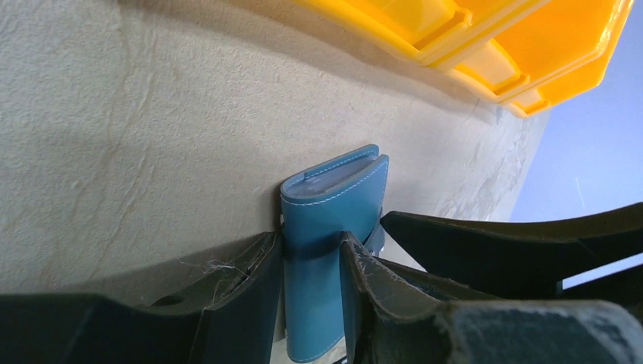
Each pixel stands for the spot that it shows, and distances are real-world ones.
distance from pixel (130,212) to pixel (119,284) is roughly 2.5 centimetres
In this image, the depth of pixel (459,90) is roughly 26.0 centimetres.
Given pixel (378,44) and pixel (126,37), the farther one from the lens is pixel (378,44).
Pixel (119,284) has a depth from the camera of 10.5 centimetres.
